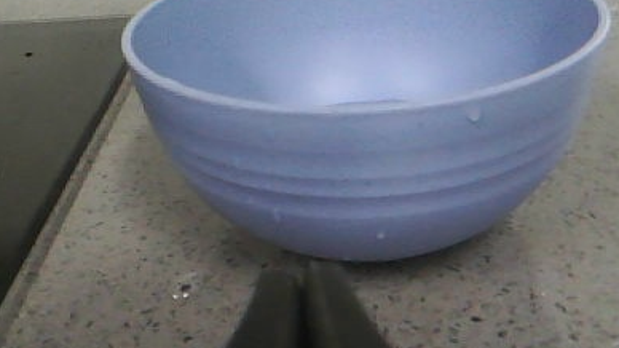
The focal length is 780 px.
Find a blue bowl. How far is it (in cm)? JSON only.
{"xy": [361, 48], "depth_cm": 33.2}
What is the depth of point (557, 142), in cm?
21.7
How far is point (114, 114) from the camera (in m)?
0.371
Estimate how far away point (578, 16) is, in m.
0.249
